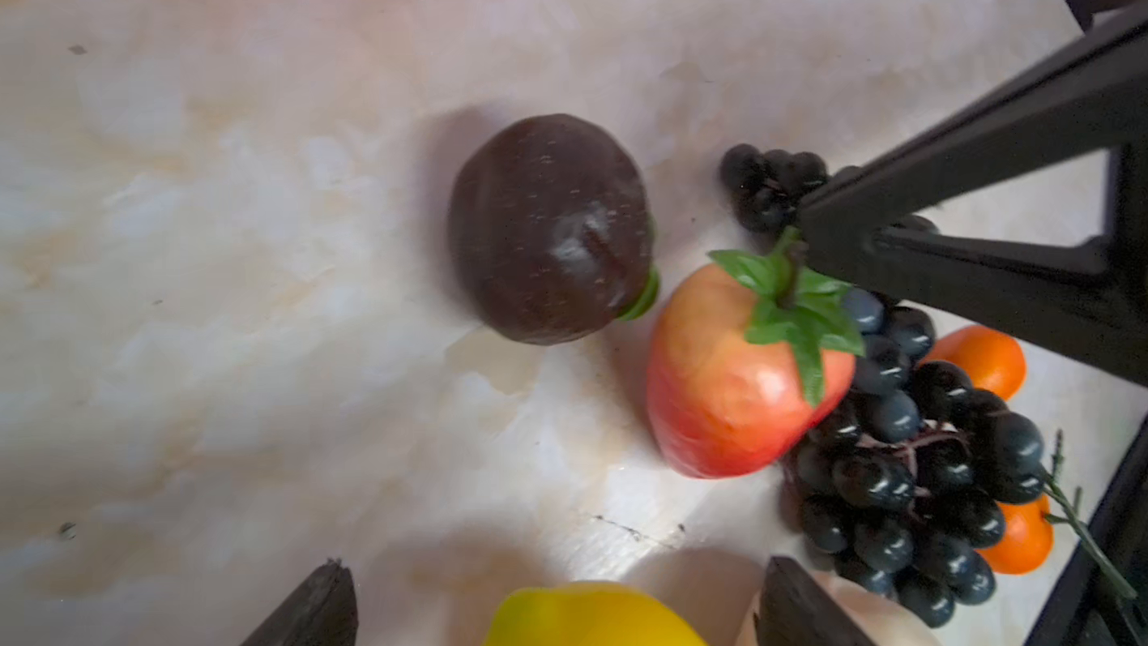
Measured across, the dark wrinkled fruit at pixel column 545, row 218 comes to 55 millimetres.
